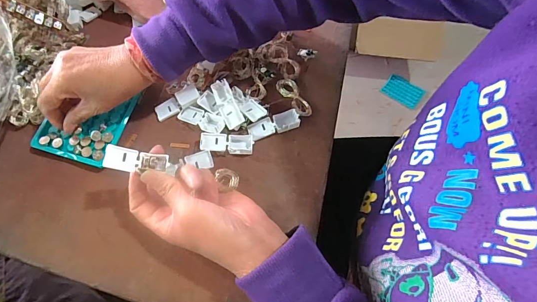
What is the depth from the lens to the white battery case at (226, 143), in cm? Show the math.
Edge pixels: (199, 142), (253, 145)
Physical size parallel to the image plane ≈ 5.7 cm
Apparent size = √((253 - 199)² + (145 - 142)²) = 54 px
Focal length ≈ 330 px
Distance from the camera = focal length × physical size / apparent size = 330 × 5.7 / 54 = 34.8 cm
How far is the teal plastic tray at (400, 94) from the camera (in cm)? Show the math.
Edge pixels: (386, 81), (420, 101)
Physical size parallel to the image plane ≈ 14.2 cm
Apparent size = √((420 - 386)² + (101 - 81)²) = 39 px
Distance from the camera = focal length × physical size / apparent size = 330 × 14.2 / 39 = 120.2 cm
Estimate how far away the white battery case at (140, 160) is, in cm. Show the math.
Edge pixels: (104, 154), (169, 165)
Physical size parallel to the image plane ≈ 5.8 cm
Apparent size = √((169 - 104)² + (165 - 154)²) = 66 px
Distance from the camera = focal length × physical size / apparent size = 330 × 5.8 / 66 = 29.0 cm
